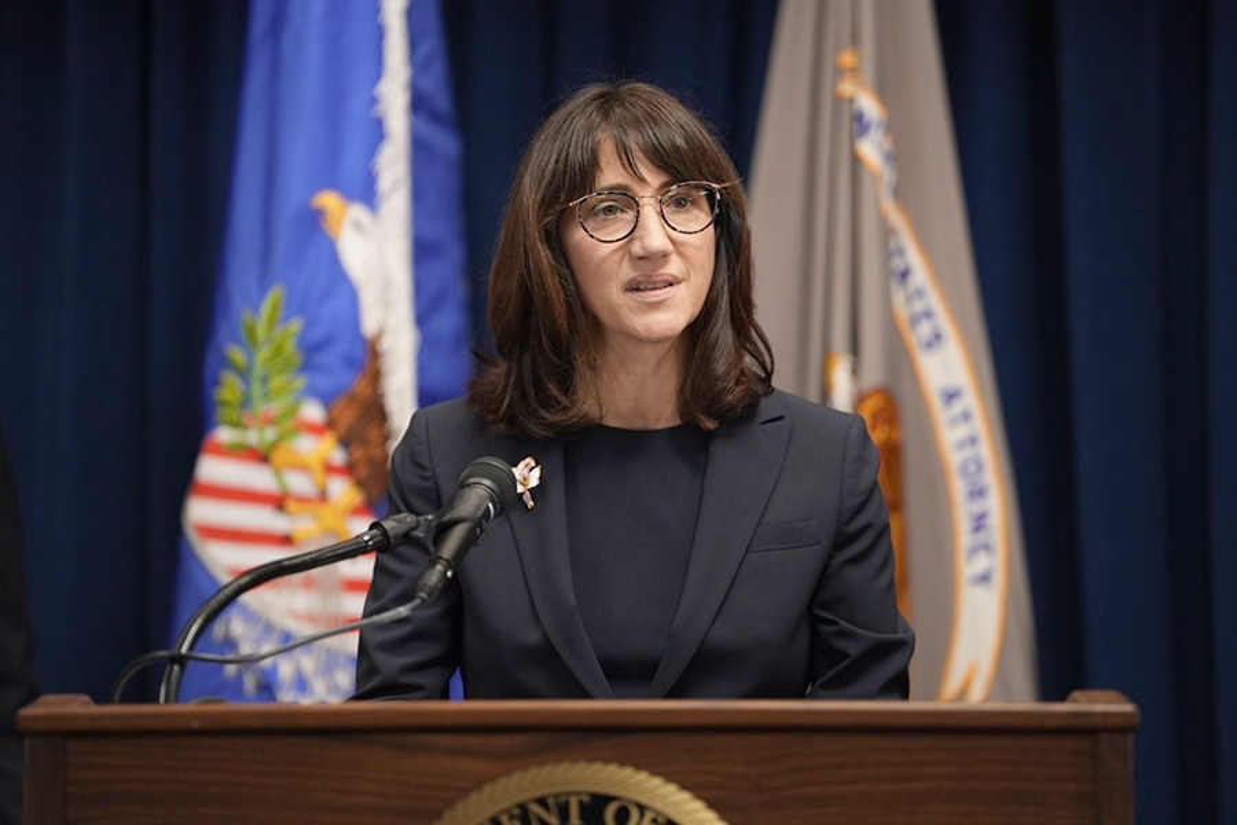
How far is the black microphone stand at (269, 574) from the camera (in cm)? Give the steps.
Edge pixels: (159, 702), (421, 520)
Actual span across the line of sight ≈ 25.6 cm
Apparent span = √((421 - 159)² + (702 - 520)²) = 319 px
Focal length ≈ 5540 px
Depth = focal length · actual span / apparent span = 5540 · 25.6 / 319 = 444.6 cm
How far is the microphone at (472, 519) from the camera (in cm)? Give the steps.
Edge pixels: (514, 472), (416, 591)
Actual span across the line of sight ≈ 12.5 cm
Apparent span = √((514 - 416)² + (591 - 472)²) = 154 px
Depth = focal length · actual span / apparent span = 5540 · 12.5 / 154 = 449.7 cm
